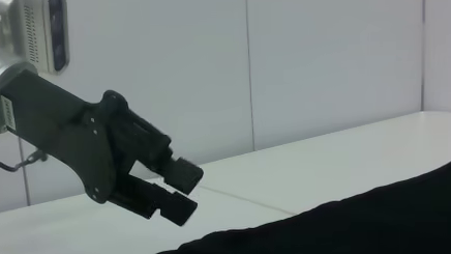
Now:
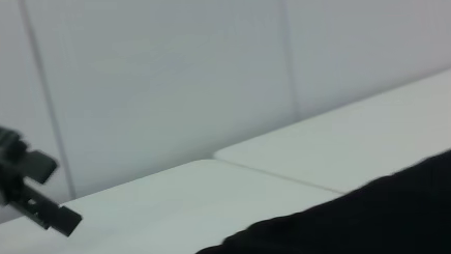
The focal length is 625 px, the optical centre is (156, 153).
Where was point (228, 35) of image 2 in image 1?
[194, 60]
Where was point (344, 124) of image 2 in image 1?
[298, 156]
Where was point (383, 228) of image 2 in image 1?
[333, 245]
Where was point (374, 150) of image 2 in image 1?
[326, 179]
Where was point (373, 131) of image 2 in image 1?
[326, 163]
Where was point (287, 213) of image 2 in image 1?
[241, 227]
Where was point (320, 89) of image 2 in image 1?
[277, 122]
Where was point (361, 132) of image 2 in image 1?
[314, 163]
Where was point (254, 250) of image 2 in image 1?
out of view
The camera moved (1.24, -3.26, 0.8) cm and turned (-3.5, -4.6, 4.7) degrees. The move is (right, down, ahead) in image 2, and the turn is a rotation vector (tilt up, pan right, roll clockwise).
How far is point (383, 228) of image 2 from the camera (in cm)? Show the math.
In image 1: (333, 245)
Lens distortion: small
Without the rotation = (333, 245) rotated by (3.5, 4.6, -4.7) degrees = (393, 191)
Shift in y = 191 - 228 = -37 px
Pixels from centre = 191 - 153 = 38 px
Depth = (focal length * move down - pixels from centre * move ahead) / shift = (625 * (-3.26) - 38 * 0.8) / (-37) = (-2037.5 - 30.4) / (-37) = -2067.9 / (-37) = 55.9 cm
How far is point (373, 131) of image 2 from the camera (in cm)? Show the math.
In image 1: (326, 163)
Lens distortion: small
Without the rotation = (326, 163) rotated by (3.5, 4.6, -4.7) degrees = (380, 108)
Shift in y = 108 - 131 = -23 px
Pixels from centre = 108 - 153 = -45 px
Depth = (focal length * move down - pixels from centre * move ahead) / shift = (625 * (-3.26) - (-45) * 0.8) / (-23) = (-2037.5 - (-36)) / (-23) = -2001.5 / (-23) = 87.0 cm
